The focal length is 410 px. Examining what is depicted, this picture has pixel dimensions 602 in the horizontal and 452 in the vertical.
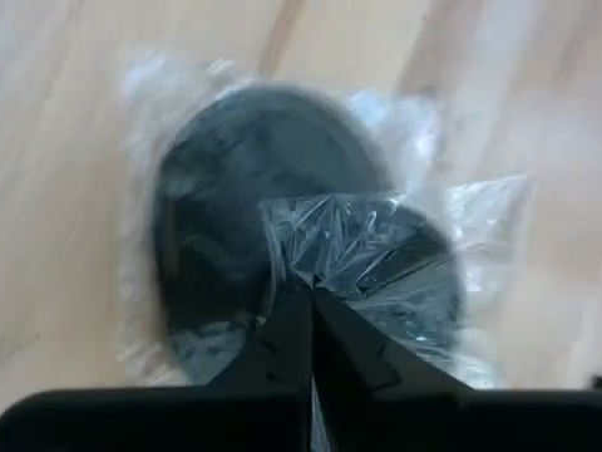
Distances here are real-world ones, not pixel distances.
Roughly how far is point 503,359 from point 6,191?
0.613ft

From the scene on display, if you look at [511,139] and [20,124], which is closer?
[20,124]

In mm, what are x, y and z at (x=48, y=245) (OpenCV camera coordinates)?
(-64, 5, 97)

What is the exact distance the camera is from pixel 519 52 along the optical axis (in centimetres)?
16.1

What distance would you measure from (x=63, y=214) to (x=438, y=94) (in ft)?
0.411

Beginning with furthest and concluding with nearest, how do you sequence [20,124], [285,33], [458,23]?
[458,23] → [285,33] → [20,124]

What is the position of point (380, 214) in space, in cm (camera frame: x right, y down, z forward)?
(2.4, -0.4, 12.9)

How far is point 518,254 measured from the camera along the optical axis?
17.2 cm

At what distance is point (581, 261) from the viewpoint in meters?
0.190

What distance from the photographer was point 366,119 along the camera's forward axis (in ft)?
0.439

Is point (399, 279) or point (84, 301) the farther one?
point (399, 279)

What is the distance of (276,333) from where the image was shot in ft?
0.255

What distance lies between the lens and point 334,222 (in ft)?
0.397

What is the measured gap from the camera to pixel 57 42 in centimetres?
9.4

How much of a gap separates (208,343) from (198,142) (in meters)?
0.056

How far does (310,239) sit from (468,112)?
0.081m

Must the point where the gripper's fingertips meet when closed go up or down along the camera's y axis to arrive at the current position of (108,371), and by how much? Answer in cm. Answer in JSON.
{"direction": "down", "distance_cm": 1.9}

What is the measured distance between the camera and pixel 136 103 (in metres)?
0.103

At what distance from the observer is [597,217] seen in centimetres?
19.2

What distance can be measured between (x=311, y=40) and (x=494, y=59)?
0.076m

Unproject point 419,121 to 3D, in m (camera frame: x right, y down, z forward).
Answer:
(0.040, -0.036, 0.143)

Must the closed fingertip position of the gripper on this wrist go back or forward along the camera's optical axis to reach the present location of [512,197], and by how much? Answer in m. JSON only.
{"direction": "forward", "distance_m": 0.056}

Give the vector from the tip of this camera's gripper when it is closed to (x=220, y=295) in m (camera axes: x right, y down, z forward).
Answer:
(-0.024, -0.001, 0.003)

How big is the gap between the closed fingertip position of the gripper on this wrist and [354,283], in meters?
0.019

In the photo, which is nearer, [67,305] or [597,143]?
[67,305]

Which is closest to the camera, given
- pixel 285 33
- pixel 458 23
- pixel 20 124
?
pixel 20 124

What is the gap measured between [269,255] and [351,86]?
0.060 m
